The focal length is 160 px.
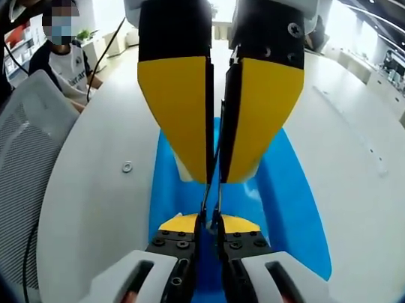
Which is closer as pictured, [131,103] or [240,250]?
[240,250]

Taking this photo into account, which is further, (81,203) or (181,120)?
(81,203)

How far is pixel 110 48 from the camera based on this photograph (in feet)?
9.124

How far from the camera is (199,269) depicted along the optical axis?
10.9 cm

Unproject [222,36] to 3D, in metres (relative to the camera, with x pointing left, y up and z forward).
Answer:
(-0.333, 2.061, 2.293)

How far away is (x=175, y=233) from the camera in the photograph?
0.261ft

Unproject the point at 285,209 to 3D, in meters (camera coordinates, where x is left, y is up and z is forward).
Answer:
(-0.078, -0.056, 0.128)

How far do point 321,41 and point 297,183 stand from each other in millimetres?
2394

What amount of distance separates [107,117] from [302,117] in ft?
1.160

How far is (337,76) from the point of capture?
42.1cm

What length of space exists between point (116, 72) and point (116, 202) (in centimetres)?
41.6

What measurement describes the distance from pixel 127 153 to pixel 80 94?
27.07 inches

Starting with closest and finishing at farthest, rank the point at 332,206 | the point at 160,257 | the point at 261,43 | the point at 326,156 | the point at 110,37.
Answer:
the point at 261,43 < the point at 160,257 < the point at 332,206 < the point at 326,156 < the point at 110,37

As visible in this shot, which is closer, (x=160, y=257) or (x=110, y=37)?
(x=160, y=257)

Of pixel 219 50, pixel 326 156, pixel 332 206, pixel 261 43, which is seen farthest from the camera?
pixel 219 50

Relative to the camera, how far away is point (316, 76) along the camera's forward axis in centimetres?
37.5

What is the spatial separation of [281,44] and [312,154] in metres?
0.204

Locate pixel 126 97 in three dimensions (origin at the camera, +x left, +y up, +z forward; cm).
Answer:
(15.9, 11.0, 28.8)

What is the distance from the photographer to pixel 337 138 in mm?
203

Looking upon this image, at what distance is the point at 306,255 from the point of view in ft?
0.285

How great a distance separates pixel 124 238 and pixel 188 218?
8.8cm

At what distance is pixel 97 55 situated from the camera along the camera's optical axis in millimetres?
2182

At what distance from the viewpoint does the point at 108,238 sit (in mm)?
126
